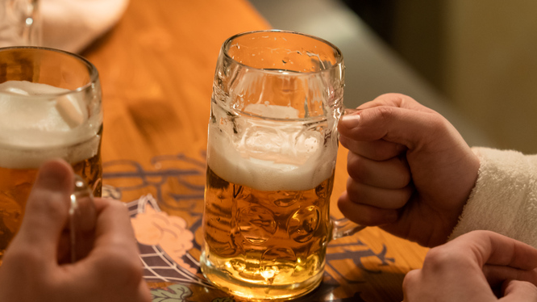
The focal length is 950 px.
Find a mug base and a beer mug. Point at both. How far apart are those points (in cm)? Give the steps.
Mug base: at (254, 287), depth ≈ 73.4 cm
Beer mug: at (17, 146), depth ≈ 61.0 cm
Gap in the image plane ≈ 18.5 cm
Depth gap = 73.4 - 61.0 = 12.4 cm
Straight-line distance = sqrt(gap in the image plane^2 + depth gap^2) = sqrt(18.5^2 + 12.4^2) = 22.3 cm
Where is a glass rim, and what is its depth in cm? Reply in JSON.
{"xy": [32, 48], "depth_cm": 67.4}
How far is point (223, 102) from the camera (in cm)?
71.2
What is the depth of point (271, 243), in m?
0.72
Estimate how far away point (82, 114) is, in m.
0.63
